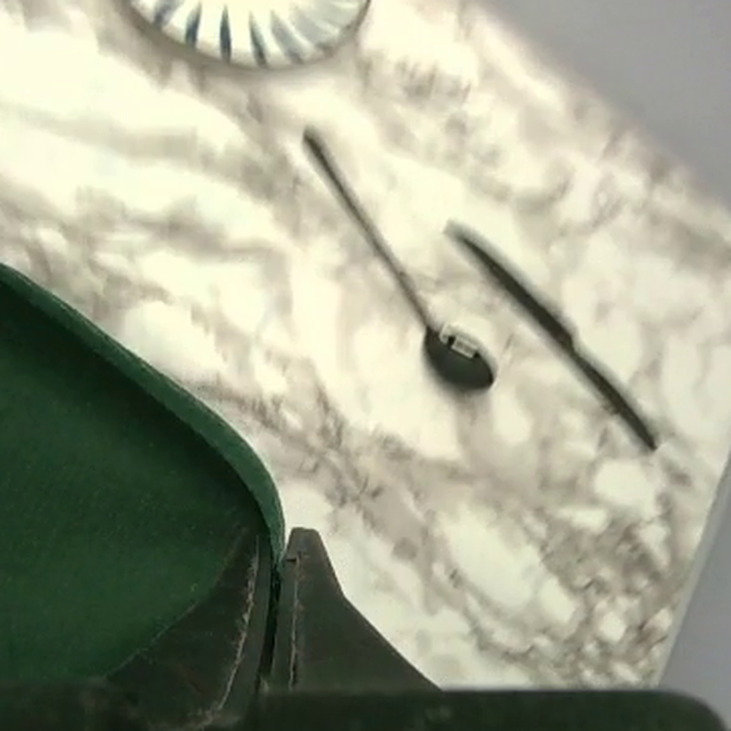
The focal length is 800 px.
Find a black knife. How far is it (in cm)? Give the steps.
Location: (550, 322)
Opposite edges: (458, 224), (657, 439)
Span in pixels = sqrt((657 - 458)**2 + (439 - 224)**2) = 293 px
True span ~ 21.2 cm
Distance from the camera = focal length * true span / span in pixels = 800 * 21.2 / 293 = 57.9 cm
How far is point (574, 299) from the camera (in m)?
0.579
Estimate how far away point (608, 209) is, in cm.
61.0
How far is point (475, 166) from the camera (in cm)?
57.7
